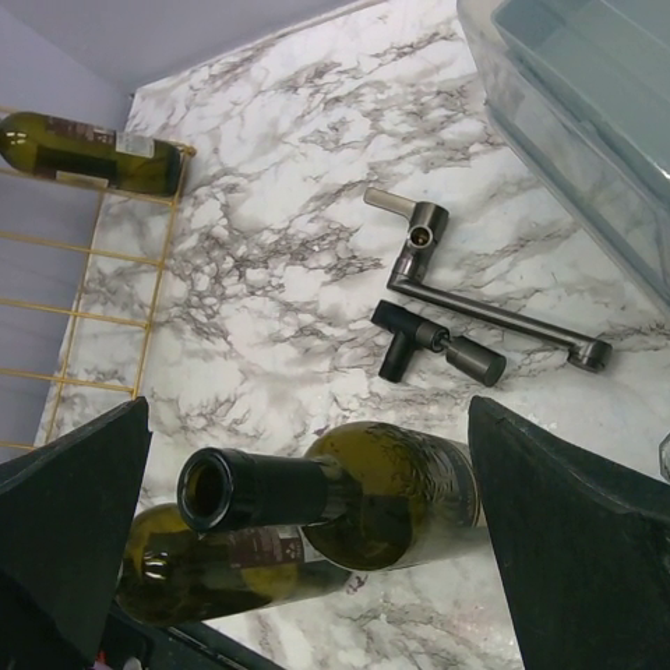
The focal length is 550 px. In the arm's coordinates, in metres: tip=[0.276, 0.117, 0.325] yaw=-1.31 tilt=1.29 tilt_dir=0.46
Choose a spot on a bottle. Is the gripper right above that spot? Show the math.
Bottle: at (381, 496)
Where the gripper would land: (567, 491)
Error right in the image ≈ -0.037 m
Error up in the image ≈ -0.014 m
Image right, in the arm's axes = (cos(yaw), sin(yaw)) = (cos(-1.31), sin(-1.31)) = (0.258, -0.966)
Image up, in the arm's axes = (-sin(yaw), cos(yaw)) = (0.966, 0.258)
Move = error right · image right + error up · image up = -0.037 · (0.258, -0.966) + (-0.014) · (0.966, 0.258) = (-0.023, 0.032) m
New position = tip + move = (0.276, 0.117) + (-0.023, 0.032) = (0.253, 0.149) m
Length of the move = √((-0.023)² + 0.032²) = 0.039 m
Lined up (within 0.02 m)? 0.039 ≥ 0.02, so no
